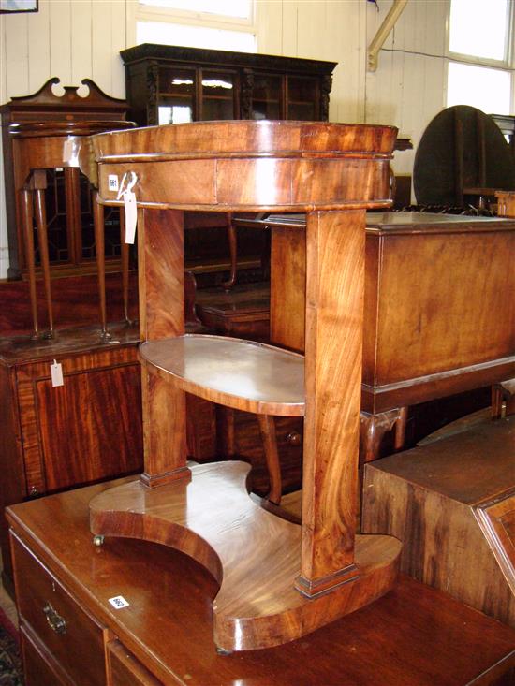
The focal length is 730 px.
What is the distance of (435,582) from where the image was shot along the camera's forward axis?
1420mm

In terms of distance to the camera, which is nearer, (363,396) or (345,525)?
(345,525)

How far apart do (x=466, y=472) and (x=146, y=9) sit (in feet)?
14.5

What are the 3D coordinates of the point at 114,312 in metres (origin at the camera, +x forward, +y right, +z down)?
(2.77, -0.54, -0.12)

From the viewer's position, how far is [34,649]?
1648 millimetres

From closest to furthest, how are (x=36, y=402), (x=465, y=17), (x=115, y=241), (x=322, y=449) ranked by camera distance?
(x=322, y=449)
(x=36, y=402)
(x=115, y=241)
(x=465, y=17)

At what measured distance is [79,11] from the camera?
461 centimetres

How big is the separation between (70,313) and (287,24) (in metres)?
3.98

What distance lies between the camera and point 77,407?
225 centimetres

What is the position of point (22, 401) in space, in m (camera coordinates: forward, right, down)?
(2.15, -0.69, 0.17)

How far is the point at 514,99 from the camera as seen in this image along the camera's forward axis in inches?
312

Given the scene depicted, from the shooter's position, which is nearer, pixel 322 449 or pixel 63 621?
pixel 322 449

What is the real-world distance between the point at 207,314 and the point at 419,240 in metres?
1.42

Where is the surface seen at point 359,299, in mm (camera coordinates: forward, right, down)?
(1105, 154, -67)

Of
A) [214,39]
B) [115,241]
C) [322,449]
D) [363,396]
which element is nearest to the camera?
[322,449]

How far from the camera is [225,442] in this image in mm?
2650

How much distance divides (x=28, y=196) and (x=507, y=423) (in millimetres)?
1736

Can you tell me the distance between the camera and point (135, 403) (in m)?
2.37

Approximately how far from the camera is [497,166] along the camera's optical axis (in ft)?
19.1

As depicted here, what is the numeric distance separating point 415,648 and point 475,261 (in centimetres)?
90

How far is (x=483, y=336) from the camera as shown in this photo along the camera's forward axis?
1782 mm

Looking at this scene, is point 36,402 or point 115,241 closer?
point 36,402

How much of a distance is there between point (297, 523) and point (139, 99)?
3.73 m
